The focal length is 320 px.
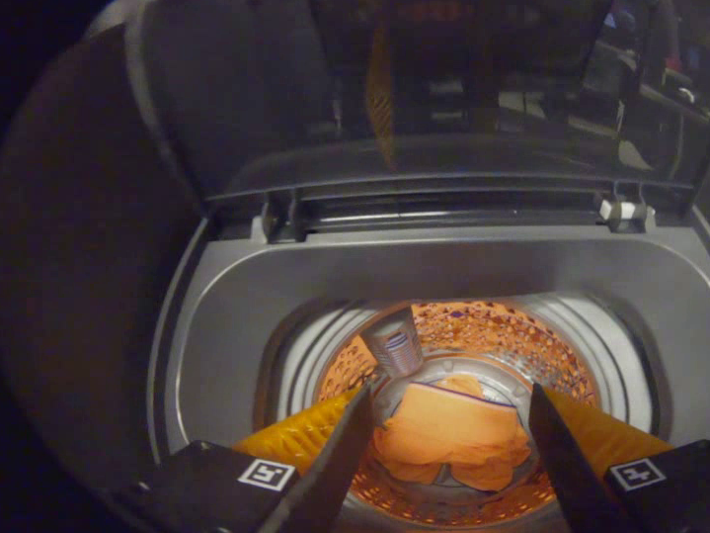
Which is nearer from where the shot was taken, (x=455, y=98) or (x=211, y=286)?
(x=455, y=98)

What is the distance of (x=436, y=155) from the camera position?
16.8 cm

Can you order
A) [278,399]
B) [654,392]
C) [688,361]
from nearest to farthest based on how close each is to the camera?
1. [688,361]
2. [654,392]
3. [278,399]

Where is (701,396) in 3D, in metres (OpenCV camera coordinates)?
(0.190, 0.092, 0.089)

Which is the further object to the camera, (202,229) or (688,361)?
(202,229)

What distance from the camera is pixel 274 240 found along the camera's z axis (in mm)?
209

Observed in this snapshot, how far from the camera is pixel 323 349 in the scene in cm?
24.5

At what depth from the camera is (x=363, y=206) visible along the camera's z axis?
0.20 meters

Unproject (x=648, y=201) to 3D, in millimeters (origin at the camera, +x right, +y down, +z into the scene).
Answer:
(184, -52, 141)

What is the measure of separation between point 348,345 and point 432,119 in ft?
0.61

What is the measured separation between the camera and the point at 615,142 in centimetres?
12.5

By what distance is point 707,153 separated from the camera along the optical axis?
9.6 centimetres

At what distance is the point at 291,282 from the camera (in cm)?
22.5

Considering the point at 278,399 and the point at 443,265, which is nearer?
the point at 443,265

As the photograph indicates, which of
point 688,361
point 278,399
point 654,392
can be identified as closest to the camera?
point 688,361

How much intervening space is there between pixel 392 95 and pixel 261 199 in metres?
0.11

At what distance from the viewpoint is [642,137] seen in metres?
0.11

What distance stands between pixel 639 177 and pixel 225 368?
0.989 ft

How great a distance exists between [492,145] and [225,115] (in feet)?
0.52

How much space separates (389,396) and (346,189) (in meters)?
0.17

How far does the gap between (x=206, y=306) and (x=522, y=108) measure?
226 mm

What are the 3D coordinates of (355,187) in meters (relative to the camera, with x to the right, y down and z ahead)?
(-0.002, -0.055, 0.195)

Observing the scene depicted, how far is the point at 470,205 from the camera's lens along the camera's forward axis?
186 millimetres
